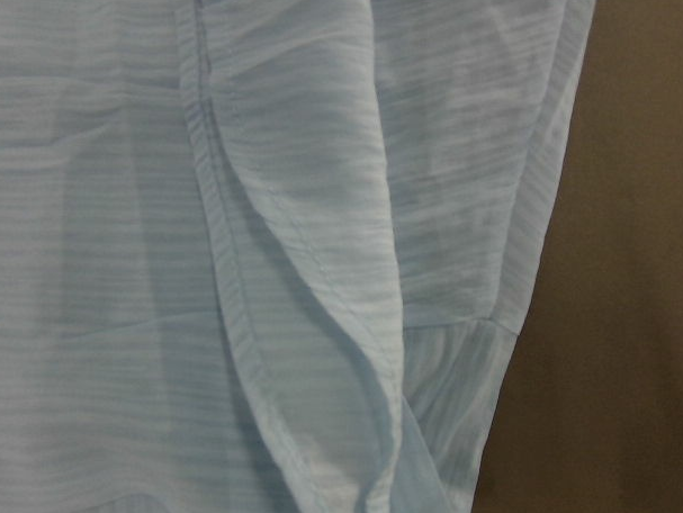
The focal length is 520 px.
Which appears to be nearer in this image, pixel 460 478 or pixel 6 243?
pixel 460 478

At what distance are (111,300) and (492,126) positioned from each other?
0.456ft

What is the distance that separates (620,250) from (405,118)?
0.267 ft

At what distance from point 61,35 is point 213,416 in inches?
5.74

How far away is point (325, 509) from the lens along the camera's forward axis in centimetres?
14.0

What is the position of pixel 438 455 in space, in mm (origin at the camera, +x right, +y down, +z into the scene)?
(30, 62, 162)

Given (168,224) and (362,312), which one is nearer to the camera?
(362,312)

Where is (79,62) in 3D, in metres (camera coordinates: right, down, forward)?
(-0.093, -0.069, 0.186)

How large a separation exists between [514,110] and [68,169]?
0.505 ft

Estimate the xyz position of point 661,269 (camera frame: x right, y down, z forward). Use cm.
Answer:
(10.1, 0.4, 16.4)

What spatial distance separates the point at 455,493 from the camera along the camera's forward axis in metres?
0.16

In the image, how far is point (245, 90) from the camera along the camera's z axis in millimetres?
178

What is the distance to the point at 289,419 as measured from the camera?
147 millimetres

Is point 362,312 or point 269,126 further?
point 269,126

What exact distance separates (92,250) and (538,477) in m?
0.16

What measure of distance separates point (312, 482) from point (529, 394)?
0.07 meters

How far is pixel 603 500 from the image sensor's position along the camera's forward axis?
6.21 inches

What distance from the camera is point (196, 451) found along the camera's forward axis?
0.17 metres

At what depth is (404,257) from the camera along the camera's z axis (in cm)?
16.6

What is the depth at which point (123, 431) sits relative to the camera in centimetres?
16.9

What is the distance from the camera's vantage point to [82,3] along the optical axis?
7.44 inches
